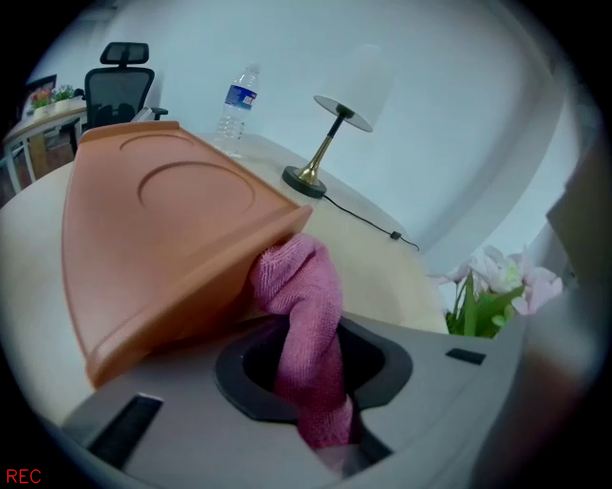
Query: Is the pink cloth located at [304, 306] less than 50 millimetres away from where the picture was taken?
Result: nope
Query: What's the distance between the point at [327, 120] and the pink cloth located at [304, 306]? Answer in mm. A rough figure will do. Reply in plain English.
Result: Close to 816 millimetres.
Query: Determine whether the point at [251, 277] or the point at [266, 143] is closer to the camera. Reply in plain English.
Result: The point at [251, 277] is nearer.
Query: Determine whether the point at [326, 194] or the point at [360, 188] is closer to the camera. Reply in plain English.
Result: The point at [326, 194] sits closer.
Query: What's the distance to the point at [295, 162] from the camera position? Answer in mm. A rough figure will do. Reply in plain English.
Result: Around 540 millimetres.
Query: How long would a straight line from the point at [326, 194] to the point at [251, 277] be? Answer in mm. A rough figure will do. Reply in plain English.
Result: Close to 393 millimetres.
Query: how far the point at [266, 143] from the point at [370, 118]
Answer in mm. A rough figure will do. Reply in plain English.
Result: About 496 millimetres.
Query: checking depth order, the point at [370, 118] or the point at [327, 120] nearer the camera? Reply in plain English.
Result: Closer: the point at [370, 118]
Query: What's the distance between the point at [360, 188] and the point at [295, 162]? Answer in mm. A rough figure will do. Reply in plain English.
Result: Around 388 millimetres.
